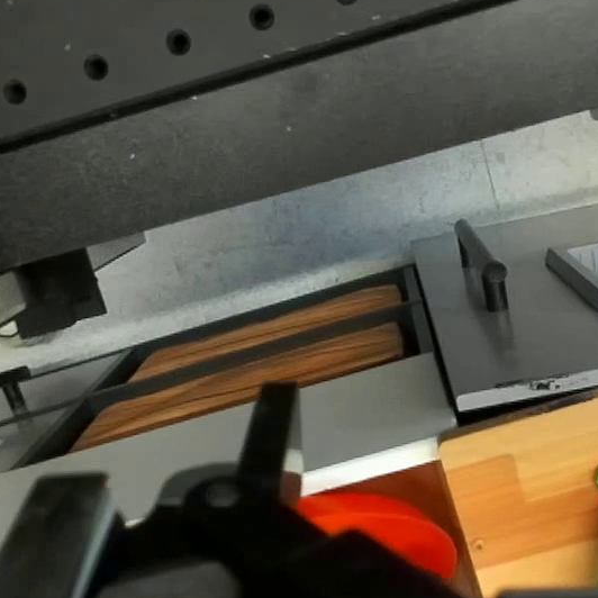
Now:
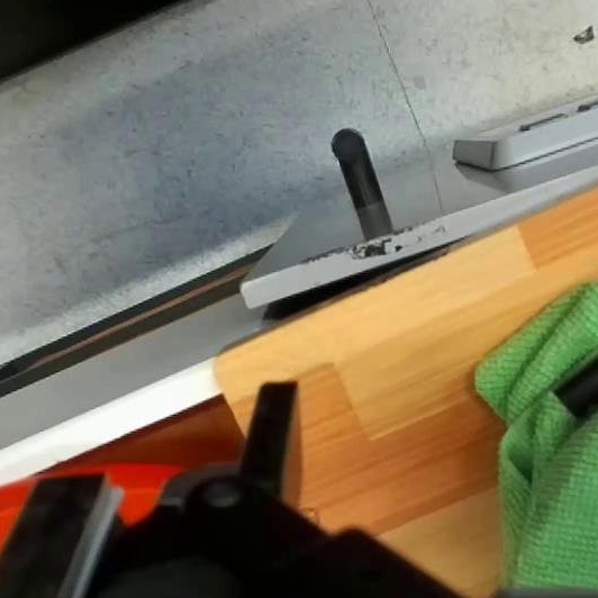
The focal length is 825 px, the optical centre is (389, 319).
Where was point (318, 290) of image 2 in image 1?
[505, 405]
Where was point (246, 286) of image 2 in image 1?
[459, 397]
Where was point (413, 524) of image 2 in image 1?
[537, 556]
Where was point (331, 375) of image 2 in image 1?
[508, 461]
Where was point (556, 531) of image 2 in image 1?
out of view
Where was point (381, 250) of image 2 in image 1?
[547, 386]
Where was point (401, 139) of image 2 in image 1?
[479, 202]
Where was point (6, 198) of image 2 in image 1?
hidden
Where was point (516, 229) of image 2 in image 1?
out of view
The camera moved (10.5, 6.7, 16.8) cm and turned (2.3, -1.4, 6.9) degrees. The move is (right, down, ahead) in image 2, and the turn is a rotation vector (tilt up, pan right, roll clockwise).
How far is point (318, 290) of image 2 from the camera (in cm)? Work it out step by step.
Same point in image 1: (505, 405)
Lens distortion: small
Without the rotation = (505, 405) rotated by (-2.3, 1.4, -6.9) degrees = (538, 423)
Parallax in x = 538 − 318 = 220 px
Pixels from centre = 538 − 389 = 149 px
Depth = (focal length × move right − pixels from centre × move ahead) ÷ parallax = (825 × 10.5 − 149 × 16.8) ÷ 220 = (8662.5 − 2503.2) ÷ 220 = 6159.3 ÷ 220 = 28.0 cm
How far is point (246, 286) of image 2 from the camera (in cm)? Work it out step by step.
Same point in image 1: (459, 397)
Lens distortion: small
Without the rotation = (459, 397) rotated by (-2.3, 1.4, -6.9) degrees = (491, 420)
Parallax in x = 491 − 246 = 245 px
Pixels from centre = 491 − 389 = 102 px
Depth = (focal length × move right − pixels from centre × move ahead) ÷ parallax = (825 × 10.5 − 102 × 16.8) ÷ 245 = (8662.5 − 1713.6) ÷ 245 = 6948.9 ÷ 245 = 28.4 cm
